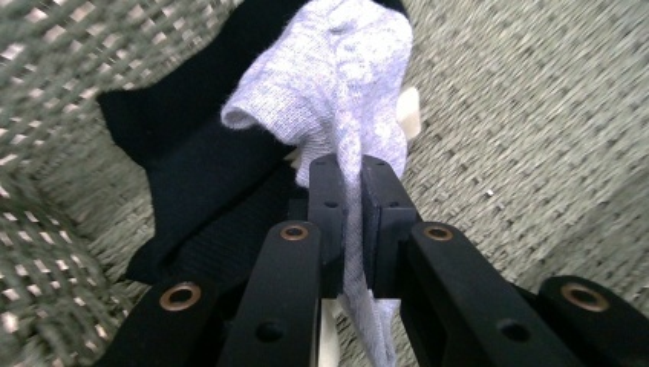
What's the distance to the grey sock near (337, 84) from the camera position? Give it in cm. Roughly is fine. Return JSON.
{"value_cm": 11}

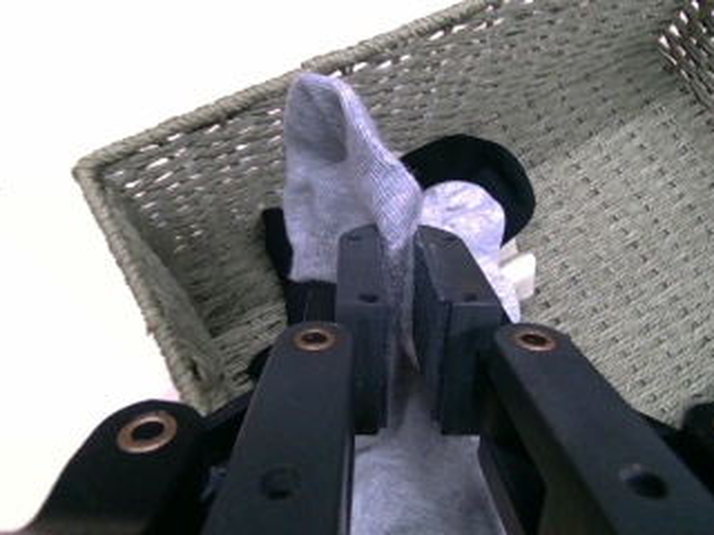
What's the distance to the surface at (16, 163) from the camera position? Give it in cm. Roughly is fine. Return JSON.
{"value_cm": 30}

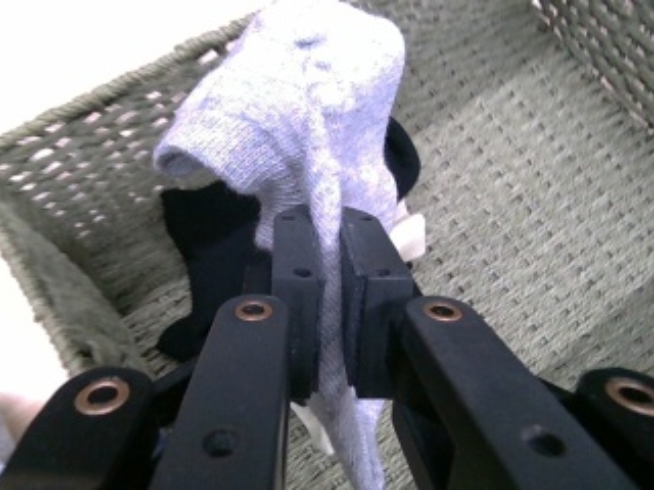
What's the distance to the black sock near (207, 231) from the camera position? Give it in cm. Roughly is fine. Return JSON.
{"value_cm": 26}

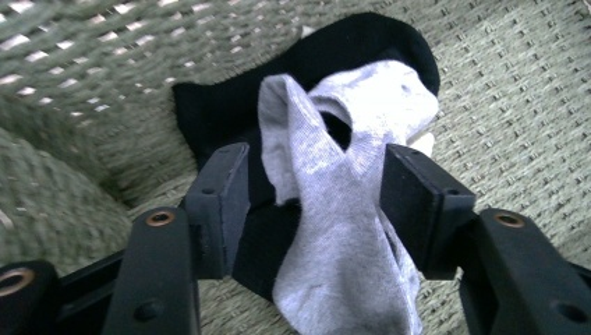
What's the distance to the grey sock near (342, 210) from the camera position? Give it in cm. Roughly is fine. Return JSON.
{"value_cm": 10}

